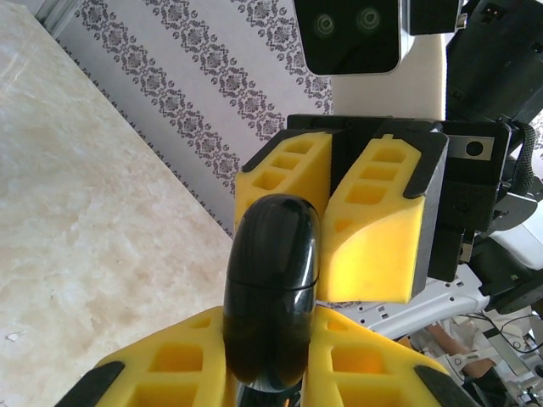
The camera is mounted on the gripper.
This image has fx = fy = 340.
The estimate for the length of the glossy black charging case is 1.7 inches.
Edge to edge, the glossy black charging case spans 0.8 inches.
